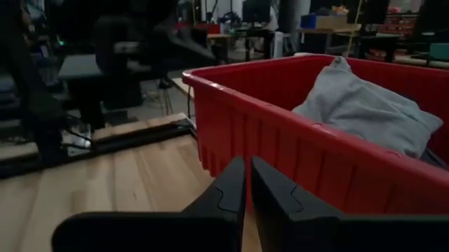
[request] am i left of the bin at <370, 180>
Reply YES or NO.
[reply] YES
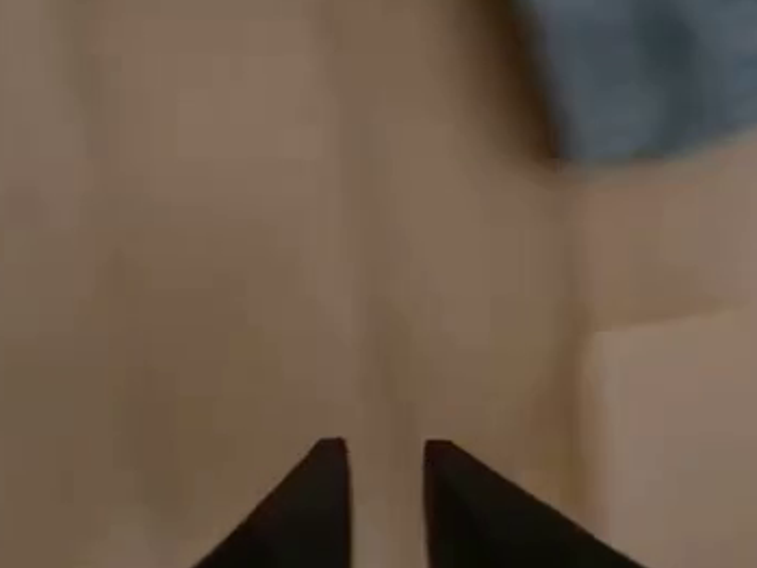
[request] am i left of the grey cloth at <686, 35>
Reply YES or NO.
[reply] YES
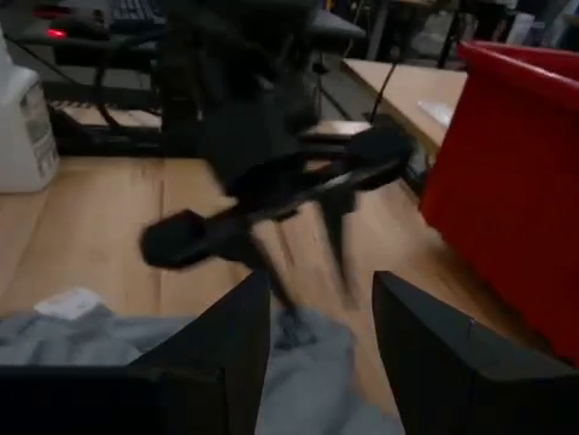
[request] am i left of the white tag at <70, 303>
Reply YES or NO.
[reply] NO
